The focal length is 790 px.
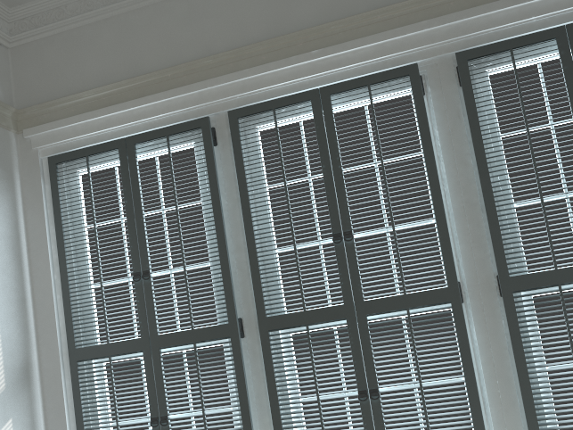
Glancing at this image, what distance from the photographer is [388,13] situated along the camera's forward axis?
354 cm

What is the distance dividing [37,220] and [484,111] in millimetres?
2154

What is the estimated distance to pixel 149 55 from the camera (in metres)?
3.83

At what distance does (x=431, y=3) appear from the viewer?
3.50m

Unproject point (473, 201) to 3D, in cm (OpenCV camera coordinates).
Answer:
(77, -5, 336)

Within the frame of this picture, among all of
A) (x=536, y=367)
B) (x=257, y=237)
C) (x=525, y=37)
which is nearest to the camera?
(x=536, y=367)

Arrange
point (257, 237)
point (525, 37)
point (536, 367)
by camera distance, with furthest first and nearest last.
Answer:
point (257, 237) > point (525, 37) > point (536, 367)

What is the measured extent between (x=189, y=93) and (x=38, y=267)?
1.13 m

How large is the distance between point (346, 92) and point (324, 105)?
0.35 feet

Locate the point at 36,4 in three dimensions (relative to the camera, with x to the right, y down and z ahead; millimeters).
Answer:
(-1263, -1062, 3976)

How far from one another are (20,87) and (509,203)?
2.45 metres

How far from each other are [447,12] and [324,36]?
53cm

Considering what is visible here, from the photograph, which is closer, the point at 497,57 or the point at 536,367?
the point at 536,367

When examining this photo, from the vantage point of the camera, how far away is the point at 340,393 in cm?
343

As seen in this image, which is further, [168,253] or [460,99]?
[168,253]

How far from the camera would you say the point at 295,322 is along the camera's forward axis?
3.42m

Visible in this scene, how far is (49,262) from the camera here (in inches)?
150

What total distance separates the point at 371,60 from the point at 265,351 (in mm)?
1349

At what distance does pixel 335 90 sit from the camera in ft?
11.6

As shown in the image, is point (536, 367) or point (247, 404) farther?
point (247, 404)

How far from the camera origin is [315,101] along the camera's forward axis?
11.7 feet

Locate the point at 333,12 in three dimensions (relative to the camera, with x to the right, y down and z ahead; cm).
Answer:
(21, -90, 362)

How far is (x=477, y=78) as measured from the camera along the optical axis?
3.38 m
